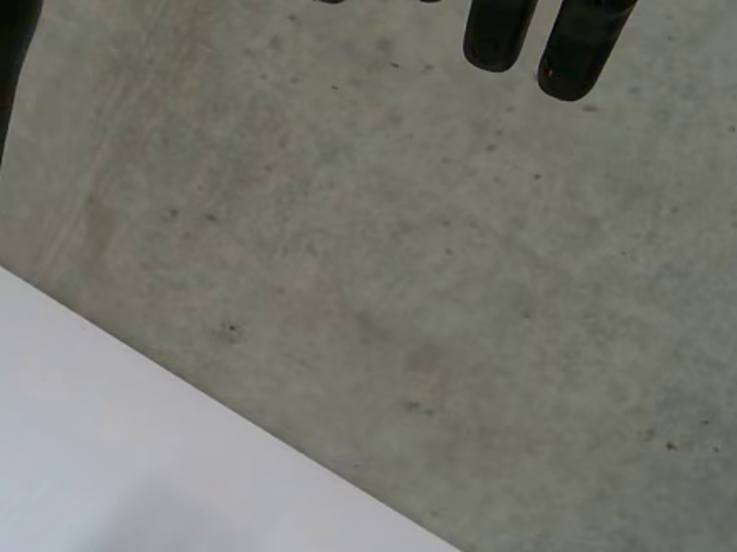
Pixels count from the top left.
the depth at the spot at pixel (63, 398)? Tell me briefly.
Along the camera's viewing axis, the spot at pixel (63, 398) is 57.8 centimeters out.
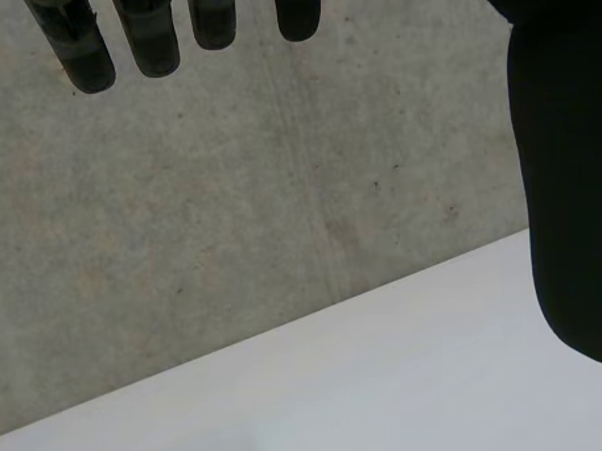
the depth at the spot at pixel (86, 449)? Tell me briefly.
Along the camera's viewing axis, the spot at pixel (86, 449) is 59.9 centimeters out.
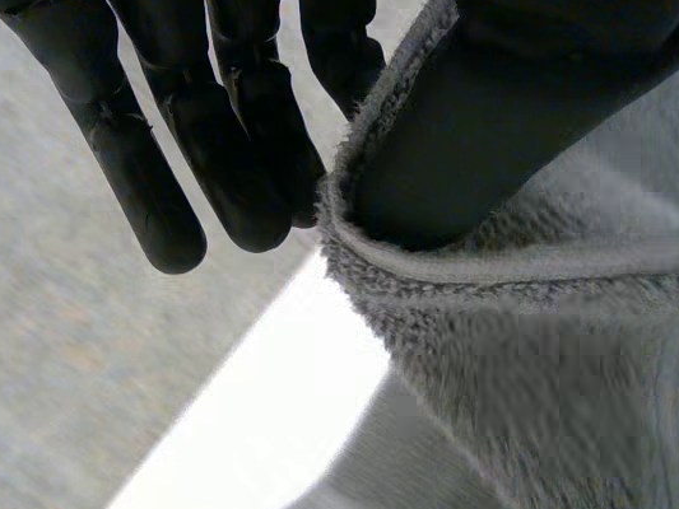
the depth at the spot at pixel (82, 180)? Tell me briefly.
Along the camera's viewing axis, the spot at pixel (82, 180) is 60.2 centimeters out.
